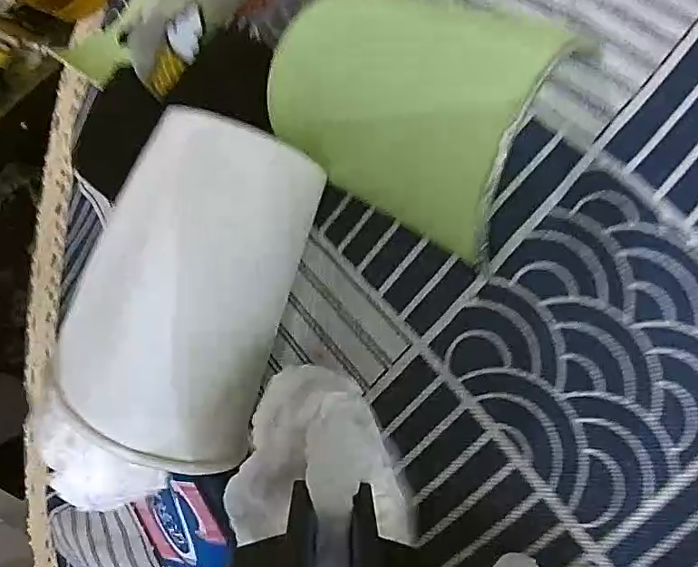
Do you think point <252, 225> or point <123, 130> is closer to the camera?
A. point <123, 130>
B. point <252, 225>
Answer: B. point <252, 225>
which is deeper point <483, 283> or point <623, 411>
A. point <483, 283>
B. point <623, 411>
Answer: A. point <483, 283>
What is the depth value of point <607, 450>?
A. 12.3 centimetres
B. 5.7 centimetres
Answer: A. 12.3 centimetres
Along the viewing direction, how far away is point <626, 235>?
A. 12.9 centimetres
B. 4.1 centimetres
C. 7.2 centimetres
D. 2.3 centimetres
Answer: A. 12.9 centimetres
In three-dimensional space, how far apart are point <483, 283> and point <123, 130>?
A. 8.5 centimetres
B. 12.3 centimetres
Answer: B. 12.3 centimetres
